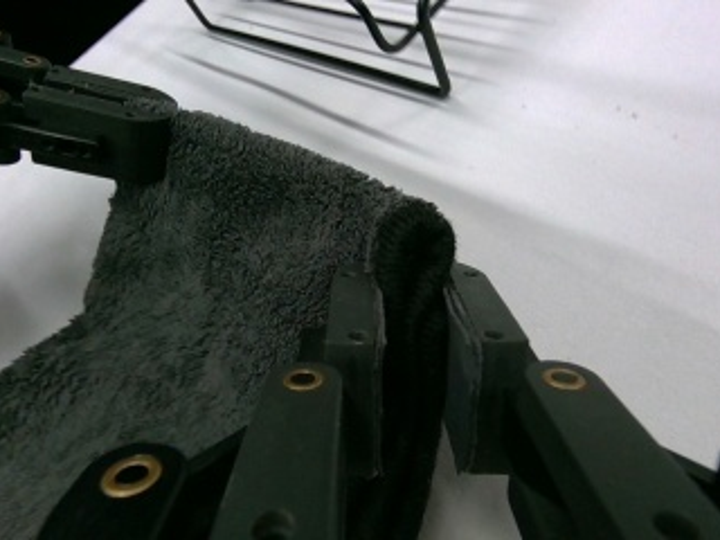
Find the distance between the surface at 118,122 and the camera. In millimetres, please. approximately 148 mm
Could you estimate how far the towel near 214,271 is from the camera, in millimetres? approximately 156 mm
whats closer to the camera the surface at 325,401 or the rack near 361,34 the surface at 325,401
